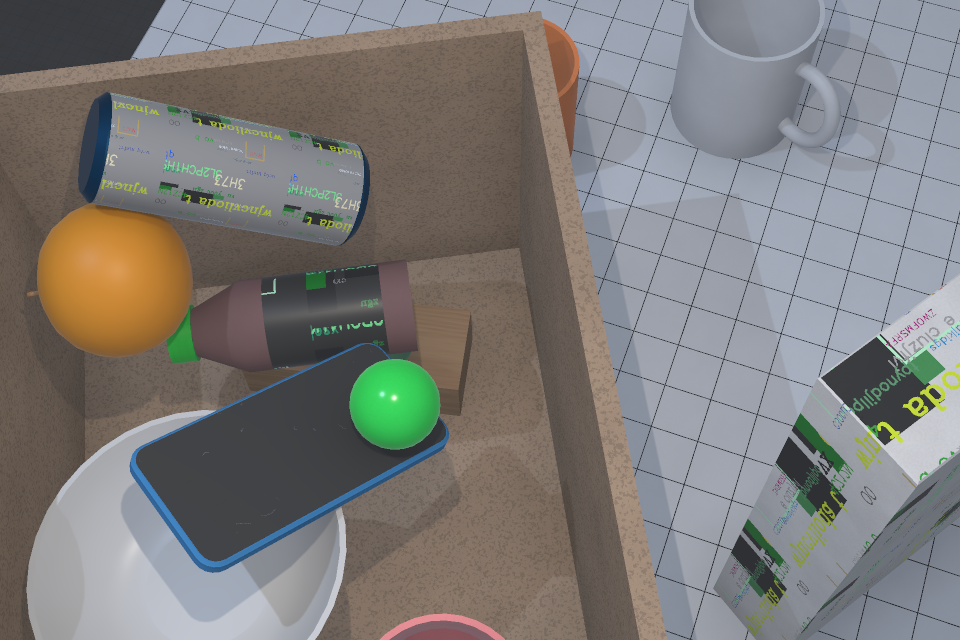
What is the distance between the camera and the can @ (221, 171)?
0.638 meters
What is the distance between the camera and the bottle @ (300, 318)?
0.689 meters
What is the distance between the camera and the phone @ (270, 463)?
0.622 meters
What is the distance between the camera and the mug @ (747, 89)?
0.832 meters
What is the distance between the camera and the surface at (549, 344)?
0.749 meters
What is the distance between the camera and the surface at (36, 341)?
0.736 meters
Compute the depth of the surface at (430, 577) in camera coordinates.
0.770 meters
I'd like the distance from the camera to the surface at (593, 631).
0.712 meters
